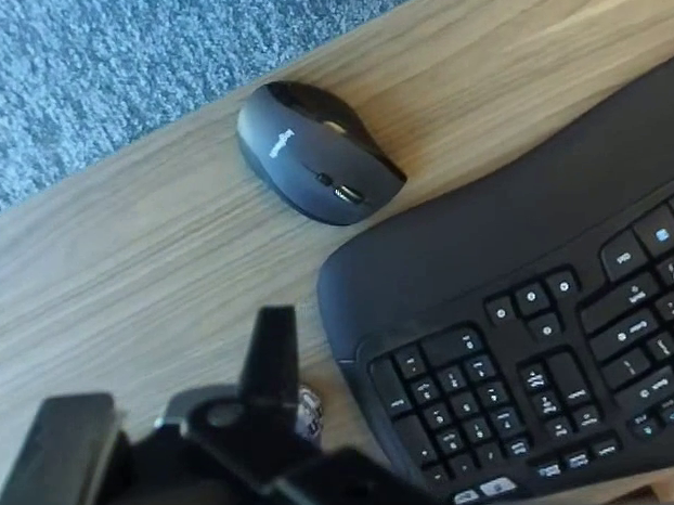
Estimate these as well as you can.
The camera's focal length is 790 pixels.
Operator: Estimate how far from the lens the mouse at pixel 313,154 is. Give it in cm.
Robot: 45.9 cm
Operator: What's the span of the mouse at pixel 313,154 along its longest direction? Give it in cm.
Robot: 10.1 cm
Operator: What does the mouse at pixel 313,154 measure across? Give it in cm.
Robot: 6.7 cm
